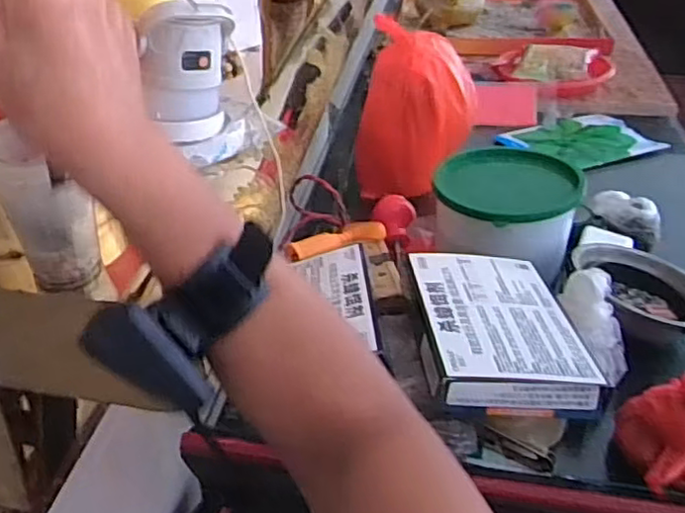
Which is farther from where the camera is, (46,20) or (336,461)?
(336,461)

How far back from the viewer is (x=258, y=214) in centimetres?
58.3

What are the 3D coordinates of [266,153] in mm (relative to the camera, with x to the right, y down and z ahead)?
(-73, -99, 640)

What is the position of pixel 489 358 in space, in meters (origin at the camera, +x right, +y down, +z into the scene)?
(0.101, 0.070, 0.478)

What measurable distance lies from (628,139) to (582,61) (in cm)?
18.7

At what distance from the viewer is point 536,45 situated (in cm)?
110.2

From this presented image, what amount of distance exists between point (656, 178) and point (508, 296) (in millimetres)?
395

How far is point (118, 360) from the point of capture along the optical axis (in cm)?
33.3

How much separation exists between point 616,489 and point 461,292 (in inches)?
6.80

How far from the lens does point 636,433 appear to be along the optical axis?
0.50 metres

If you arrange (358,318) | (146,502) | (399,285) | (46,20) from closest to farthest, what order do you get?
1. (46,20)
2. (358,318)
3. (399,285)
4. (146,502)

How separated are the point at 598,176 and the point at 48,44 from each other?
750 mm

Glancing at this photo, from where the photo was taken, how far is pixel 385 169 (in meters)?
0.81

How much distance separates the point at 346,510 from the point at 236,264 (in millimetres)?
144

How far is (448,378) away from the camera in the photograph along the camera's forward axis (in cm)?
46.0

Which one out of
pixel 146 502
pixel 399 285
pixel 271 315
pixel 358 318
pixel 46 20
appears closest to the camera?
pixel 46 20

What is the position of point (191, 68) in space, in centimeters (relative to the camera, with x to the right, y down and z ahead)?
(-12.7, -15.8, 55.4)

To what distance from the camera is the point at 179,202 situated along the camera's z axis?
0.32 metres

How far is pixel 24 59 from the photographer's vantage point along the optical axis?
27.8 cm

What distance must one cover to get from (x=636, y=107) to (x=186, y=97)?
0.70 meters

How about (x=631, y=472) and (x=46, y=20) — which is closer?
(x=46, y=20)

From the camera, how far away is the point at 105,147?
30.2 cm

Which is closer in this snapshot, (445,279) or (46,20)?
(46,20)
